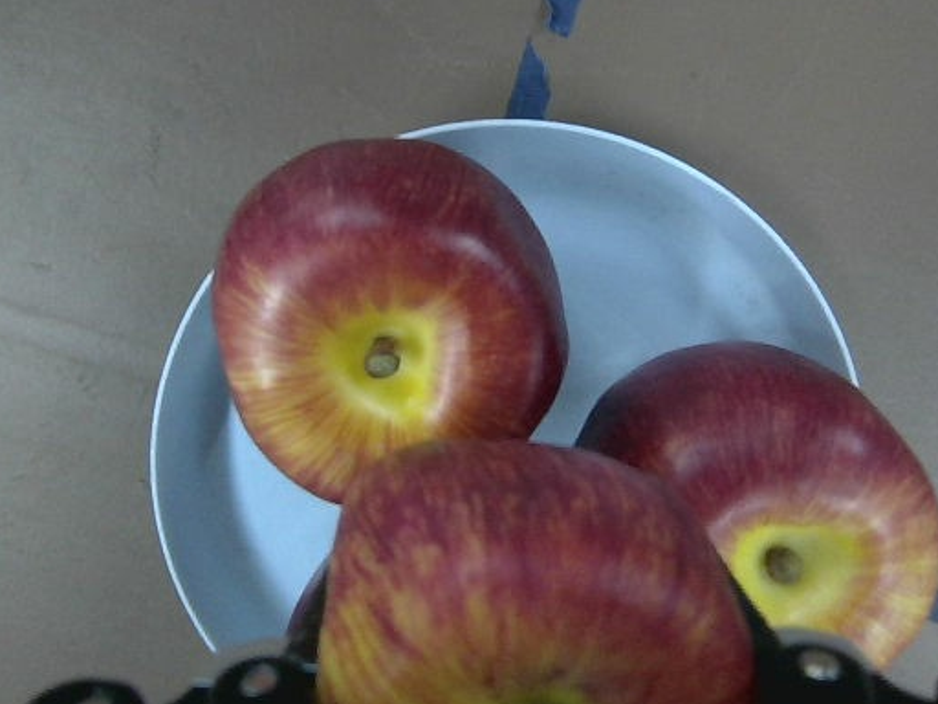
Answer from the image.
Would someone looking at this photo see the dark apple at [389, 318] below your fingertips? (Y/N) N
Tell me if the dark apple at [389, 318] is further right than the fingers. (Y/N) N
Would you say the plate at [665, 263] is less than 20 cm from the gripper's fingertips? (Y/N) Y
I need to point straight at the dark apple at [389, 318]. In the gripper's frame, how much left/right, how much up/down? 0.025 m to the left and 0.050 m up
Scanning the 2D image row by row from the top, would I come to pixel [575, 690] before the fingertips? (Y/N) N
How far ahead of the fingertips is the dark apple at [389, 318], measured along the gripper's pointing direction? 0.005 m
